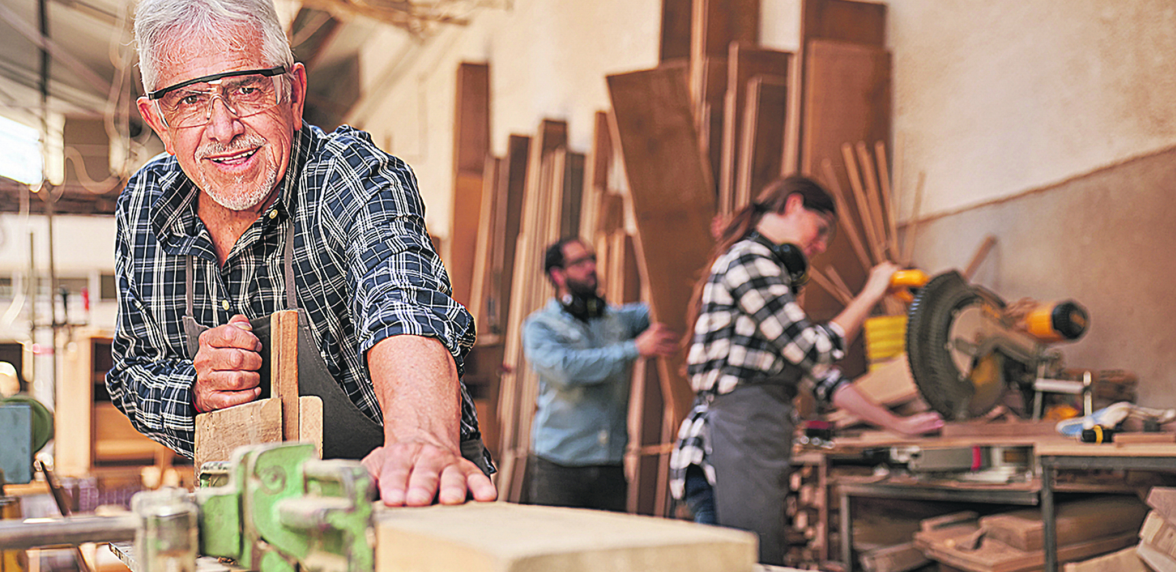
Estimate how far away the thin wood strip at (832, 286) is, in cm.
399.2
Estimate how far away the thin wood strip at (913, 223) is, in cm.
397.1
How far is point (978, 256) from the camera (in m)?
3.656
